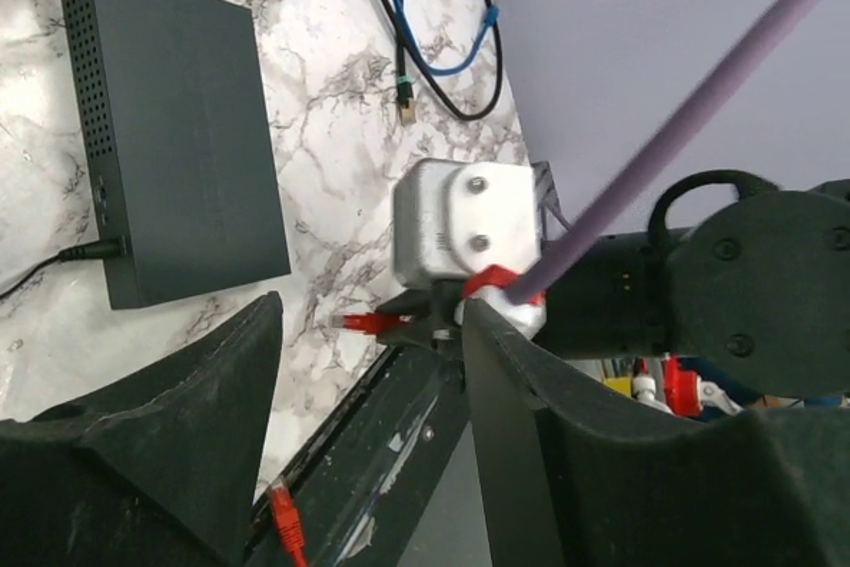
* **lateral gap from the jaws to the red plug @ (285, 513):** Left 2.4in.
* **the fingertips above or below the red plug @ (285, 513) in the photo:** Above.
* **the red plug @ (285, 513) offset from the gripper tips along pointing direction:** 0.3in.
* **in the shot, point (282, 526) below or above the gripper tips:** Below.
